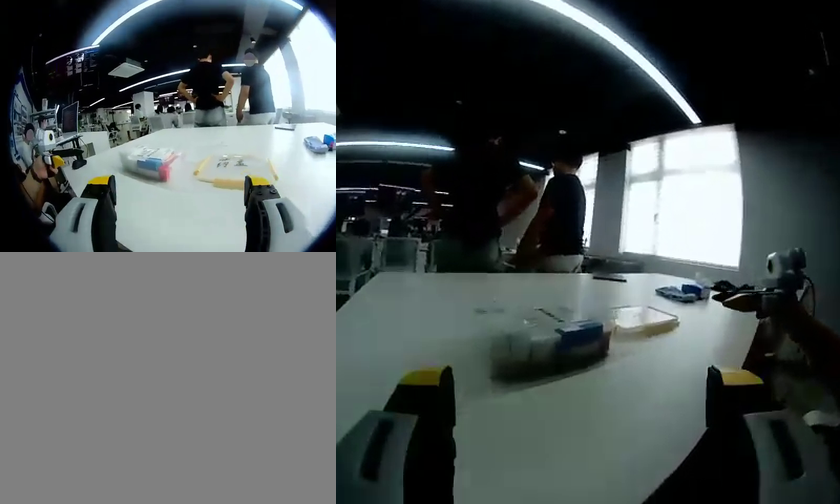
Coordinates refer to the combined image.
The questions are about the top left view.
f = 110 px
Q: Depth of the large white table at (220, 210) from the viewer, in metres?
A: The depth is 0.173 m.
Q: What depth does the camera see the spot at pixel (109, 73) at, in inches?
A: Roughly 113.1 in from the viewpoint.
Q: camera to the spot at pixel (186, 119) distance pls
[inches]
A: About 109.4 in from the camera.
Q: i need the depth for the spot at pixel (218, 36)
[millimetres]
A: It's about 2065 mm away.
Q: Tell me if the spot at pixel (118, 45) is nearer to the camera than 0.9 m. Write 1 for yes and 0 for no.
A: 0
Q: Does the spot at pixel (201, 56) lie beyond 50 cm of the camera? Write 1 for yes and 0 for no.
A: 1
